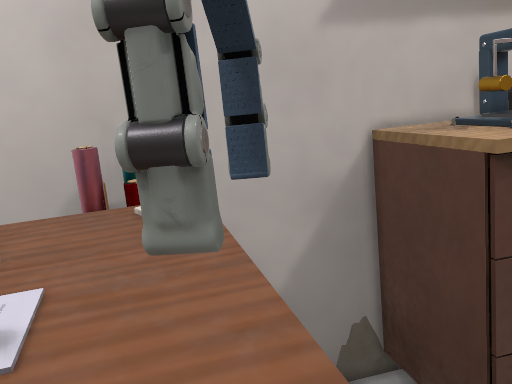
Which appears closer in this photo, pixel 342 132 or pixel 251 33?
pixel 251 33

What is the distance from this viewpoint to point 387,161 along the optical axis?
1479mm

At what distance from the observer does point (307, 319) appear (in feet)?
5.25

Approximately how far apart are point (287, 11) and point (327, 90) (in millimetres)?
261

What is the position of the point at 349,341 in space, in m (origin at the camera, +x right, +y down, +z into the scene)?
(0.318, 0.508, 1.652)

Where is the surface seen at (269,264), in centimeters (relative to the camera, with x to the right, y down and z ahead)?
(4.3, 22.9, 153.8)

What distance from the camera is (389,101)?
1.55 meters

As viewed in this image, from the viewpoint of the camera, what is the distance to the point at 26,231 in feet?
3.32

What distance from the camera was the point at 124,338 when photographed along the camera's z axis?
488 millimetres

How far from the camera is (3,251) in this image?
871 mm

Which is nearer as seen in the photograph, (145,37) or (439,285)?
(145,37)

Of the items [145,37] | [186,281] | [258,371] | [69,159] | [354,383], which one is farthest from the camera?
[354,383]

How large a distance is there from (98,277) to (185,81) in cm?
59.0

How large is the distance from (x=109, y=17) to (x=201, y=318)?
1.382 ft

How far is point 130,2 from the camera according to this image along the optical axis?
13.6 cm

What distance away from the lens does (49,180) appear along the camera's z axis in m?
1.34

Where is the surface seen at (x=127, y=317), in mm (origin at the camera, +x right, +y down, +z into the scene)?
(-142, 139, 538)

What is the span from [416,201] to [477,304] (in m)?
0.32

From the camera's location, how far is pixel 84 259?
77.2 cm

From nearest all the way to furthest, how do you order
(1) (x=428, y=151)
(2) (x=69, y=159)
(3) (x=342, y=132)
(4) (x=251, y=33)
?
1. (4) (x=251, y=33)
2. (1) (x=428, y=151)
3. (2) (x=69, y=159)
4. (3) (x=342, y=132)

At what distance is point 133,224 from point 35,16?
2.245 feet

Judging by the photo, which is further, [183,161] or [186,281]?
[186,281]

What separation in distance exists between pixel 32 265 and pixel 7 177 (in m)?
0.65
